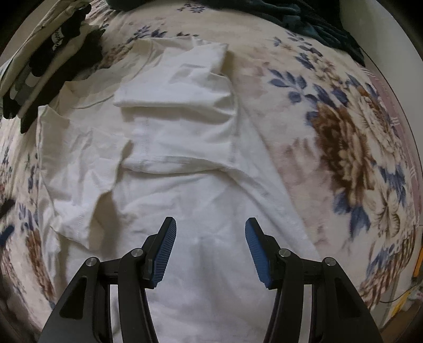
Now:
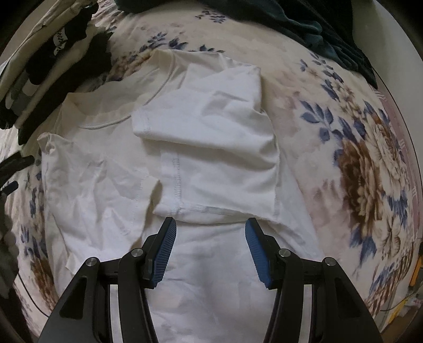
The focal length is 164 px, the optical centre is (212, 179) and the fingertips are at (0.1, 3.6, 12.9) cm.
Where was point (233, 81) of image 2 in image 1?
[198, 55]
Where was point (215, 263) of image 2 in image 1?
[175, 215]
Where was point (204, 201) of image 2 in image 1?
[165, 152]
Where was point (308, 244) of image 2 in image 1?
[276, 198]
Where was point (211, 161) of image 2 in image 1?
[174, 119]
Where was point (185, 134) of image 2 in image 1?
[152, 99]
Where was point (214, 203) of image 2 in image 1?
[173, 152]
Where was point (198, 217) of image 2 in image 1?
[159, 167]
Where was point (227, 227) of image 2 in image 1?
[186, 177]
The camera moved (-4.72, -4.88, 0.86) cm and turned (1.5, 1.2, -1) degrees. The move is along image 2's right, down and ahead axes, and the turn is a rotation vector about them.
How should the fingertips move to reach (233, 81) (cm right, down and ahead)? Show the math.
In image 1: (198, 55)
Lens distortion: too large to triangulate
Depth by eye: about 18.0 cm
Right of the camera: about 2.6 cm
Down from the camera: about -12.4 cm
Offset = (right, down, depth) - fingertips = (2.6, -12.4, 18.0) - (0.1, 3.6, 12.9) = (2.5, -16.0, 5.1) cm
Would the fingertips close on that exact spot? no
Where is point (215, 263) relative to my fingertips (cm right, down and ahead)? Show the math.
In image 1: (175, 215)
Lens distortion: small
With the camera's turn undone = (175, 215) rotated by (-1.5, -1.2, 1) degrees = (170, 219)
Parallax in x = 170 - 215 = -45 px
Pixels from centre = 170 - 212 = -42 px
Depth = (focal length * move right - pixels from centre * move ahead) / parallax = (164 * (-4.72) - (-42) * 0.86) / (-45) = (-774.08 - (-36.12)) / (-45) = -737.96 / (-45) = 16.4 cm
Right of the camera: about 0.3 cm
Down from the camera: about 9.4 cm
Offset = (right, down, depth) - fingertips = (0.3, 9.4, 16.4) - (0.1, 3.6, 12.9) = (0.2, 5.8, 3.5) cm
Would the fingertips close on that exact spot? no
